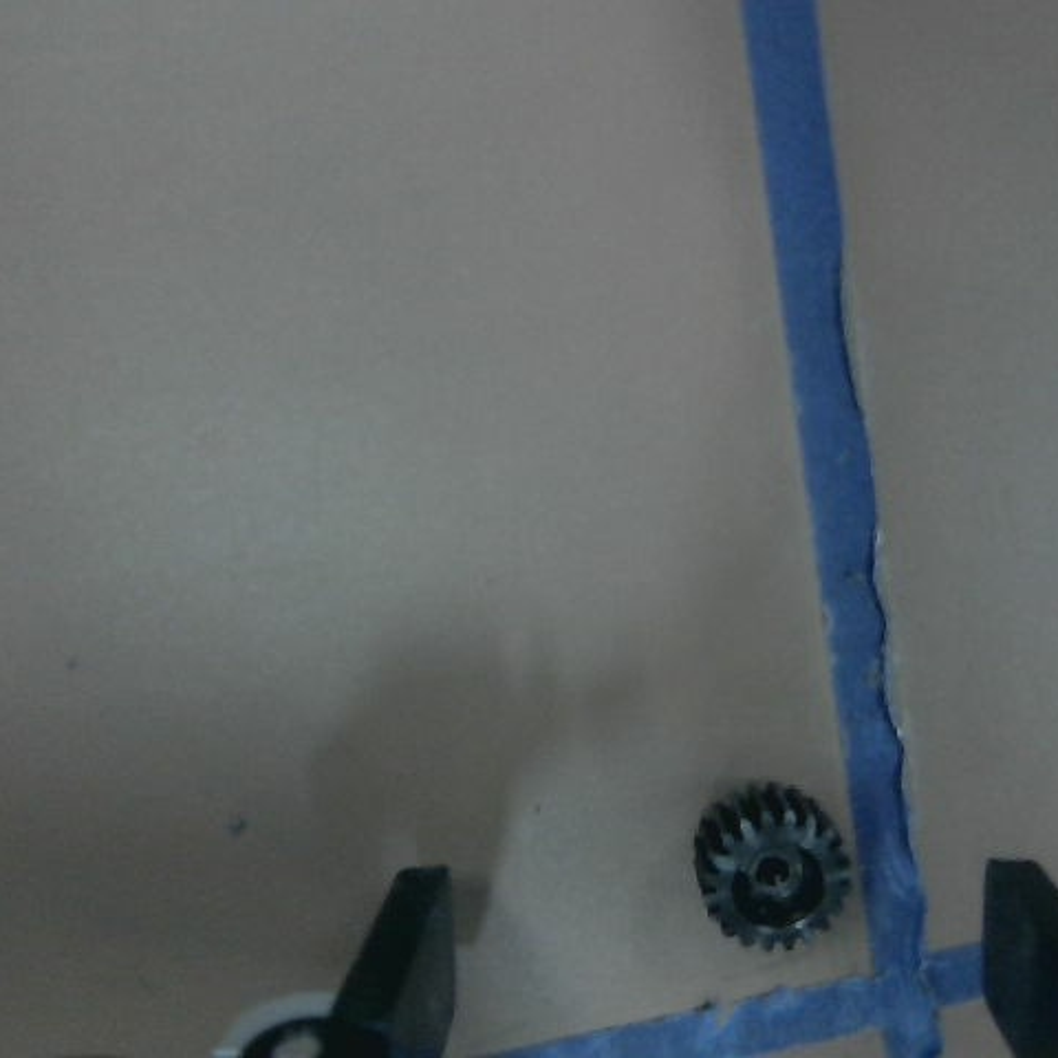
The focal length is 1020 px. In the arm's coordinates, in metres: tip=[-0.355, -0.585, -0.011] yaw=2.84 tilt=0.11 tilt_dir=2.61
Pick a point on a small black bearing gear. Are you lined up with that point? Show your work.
Small black bearing gear: at (774, 867)
Where the gripper would land: (713, 899)
Gap right in the image ≈ 0.008 m
Gap up in the image ≈ 0.009 m
Image right, in the arm's axes = (cos(yaw), sin(yaw)) = (cos(2.84), sin(2.84)) = (-0.955, 0.297)
Image up, in the arm's axes = (-sin(yaw), cos(yaw)) = (-0.297, -0.955)
Move = gap right · image right + gap up · image up = 0.008 · (-0.955, 0.297) + 0.009 · (-0.297, -0.955) = (-0.010, -0.006) m
Target = tip + move = (-0.355, -0.585) + (-0.010, -0.006) = (-0.365, -0.591) m
Distance to move = √((-0.010)² + (-0.006)²) = 0.012 m
Lined up (within 0.02 m)? 0.012 < 0.02, so yes
